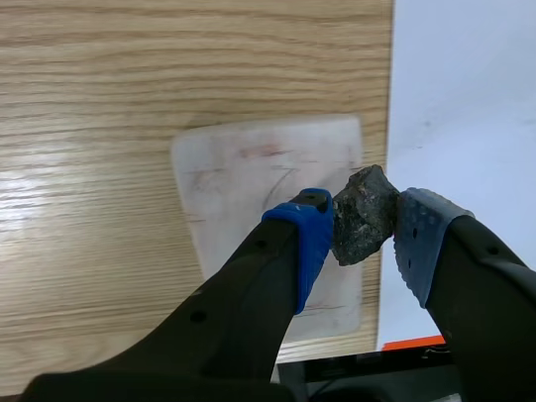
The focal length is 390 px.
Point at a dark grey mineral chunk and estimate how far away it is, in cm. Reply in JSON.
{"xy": [364, 205], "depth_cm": 13.8}
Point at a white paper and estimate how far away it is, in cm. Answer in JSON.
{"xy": [511, 96], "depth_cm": 13.6}
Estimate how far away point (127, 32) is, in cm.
11.0
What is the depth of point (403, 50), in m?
0.123
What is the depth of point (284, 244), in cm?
10.6
